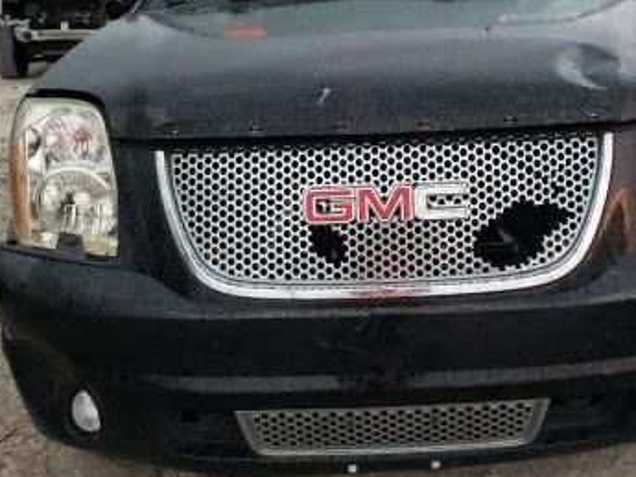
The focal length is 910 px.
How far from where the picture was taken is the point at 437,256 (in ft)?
5.79

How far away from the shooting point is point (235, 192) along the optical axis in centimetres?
183

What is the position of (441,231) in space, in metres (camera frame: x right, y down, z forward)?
(0.24, -0.01, 1.76)

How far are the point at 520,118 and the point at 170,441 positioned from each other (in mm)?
966

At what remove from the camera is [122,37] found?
2.37 m

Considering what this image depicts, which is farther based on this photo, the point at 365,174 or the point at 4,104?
the point at 4,104

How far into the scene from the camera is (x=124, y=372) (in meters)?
1.88

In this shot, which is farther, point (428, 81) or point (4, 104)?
point (4, 104)

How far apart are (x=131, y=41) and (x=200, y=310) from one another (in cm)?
84

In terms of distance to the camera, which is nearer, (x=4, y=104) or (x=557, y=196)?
(x=557, y=196)

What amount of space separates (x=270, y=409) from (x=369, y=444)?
8.8 inches

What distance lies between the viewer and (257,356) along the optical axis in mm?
1796

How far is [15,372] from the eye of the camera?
211cm

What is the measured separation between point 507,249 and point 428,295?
18 centimetres

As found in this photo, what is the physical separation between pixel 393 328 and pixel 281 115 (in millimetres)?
471

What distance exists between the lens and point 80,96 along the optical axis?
201cm

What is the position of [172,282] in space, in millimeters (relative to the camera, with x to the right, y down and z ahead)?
(-285, 85, 1847)

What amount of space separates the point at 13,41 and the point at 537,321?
1072 centimetres

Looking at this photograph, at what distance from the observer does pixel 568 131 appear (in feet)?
5.77

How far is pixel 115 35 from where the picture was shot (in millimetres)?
2409

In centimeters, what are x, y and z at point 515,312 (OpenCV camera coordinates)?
(38, 14, 173)
